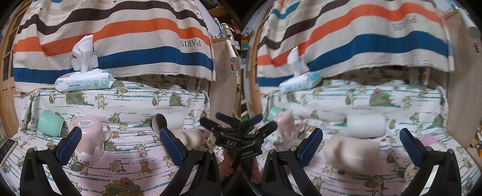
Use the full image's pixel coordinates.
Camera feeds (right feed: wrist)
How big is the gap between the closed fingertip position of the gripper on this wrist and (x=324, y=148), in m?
0.096

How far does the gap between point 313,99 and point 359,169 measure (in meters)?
0.291

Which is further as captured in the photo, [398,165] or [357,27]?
[357,27]

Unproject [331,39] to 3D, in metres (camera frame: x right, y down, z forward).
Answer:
(-0.121, -0.253, 0.299)

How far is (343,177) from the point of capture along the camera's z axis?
5.67 inches

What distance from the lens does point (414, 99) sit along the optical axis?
0.972 feet

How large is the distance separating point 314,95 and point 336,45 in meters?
0.216

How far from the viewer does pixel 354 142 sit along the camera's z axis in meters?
0.170

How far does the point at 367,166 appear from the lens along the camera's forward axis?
0.438 ft

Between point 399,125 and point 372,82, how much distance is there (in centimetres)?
20.8

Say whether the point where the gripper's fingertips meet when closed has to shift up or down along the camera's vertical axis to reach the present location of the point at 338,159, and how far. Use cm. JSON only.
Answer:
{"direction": "down", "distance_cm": 7.2}

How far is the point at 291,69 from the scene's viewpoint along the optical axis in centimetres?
34.7

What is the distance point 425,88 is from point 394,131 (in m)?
0.203

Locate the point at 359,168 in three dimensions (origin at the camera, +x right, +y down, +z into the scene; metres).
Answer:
(-0.003, 0.123, 0.138)

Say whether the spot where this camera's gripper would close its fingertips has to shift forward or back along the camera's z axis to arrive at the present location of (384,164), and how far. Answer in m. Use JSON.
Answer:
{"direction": "forward", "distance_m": 0.048}

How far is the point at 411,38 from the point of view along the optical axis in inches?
8.52

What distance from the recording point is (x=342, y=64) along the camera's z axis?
34.5 cm

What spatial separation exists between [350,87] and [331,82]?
14.7 cm

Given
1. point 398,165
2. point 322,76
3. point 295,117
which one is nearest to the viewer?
point 398,165

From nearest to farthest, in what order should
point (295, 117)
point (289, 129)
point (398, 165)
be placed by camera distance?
point (398, 165), point (289, 129), point (295, 117)

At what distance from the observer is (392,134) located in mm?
317

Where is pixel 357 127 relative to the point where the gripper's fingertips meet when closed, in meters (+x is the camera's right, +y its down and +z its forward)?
(-0.014, 0.035, 0.117)

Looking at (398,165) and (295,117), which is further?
(295,117)

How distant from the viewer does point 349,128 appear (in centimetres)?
24.2

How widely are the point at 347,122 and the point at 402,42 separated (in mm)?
332

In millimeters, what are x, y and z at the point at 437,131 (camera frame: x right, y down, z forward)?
(323, 129, 282)

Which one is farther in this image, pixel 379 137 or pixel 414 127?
pixel 414 127
